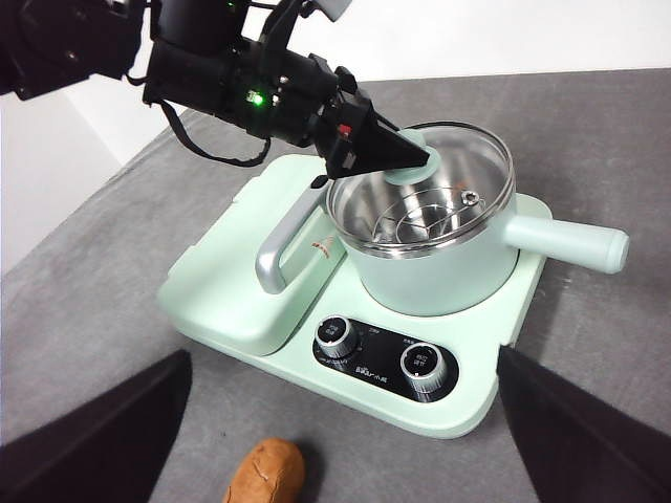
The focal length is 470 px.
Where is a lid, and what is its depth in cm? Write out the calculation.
Pixel: (396, 214)
Endpoints: (353, 245), (496, 138)
Apparent span = √((496 - 353)² + (245 - 138)²) = 179 px
Actual span ≈ 15.2 cm
Depth = focal length × actual span / apparent span = 470 × 15.2 / 179 = 39.9 cm
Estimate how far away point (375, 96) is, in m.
0.82
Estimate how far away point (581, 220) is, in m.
0.50
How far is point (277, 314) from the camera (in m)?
0.43
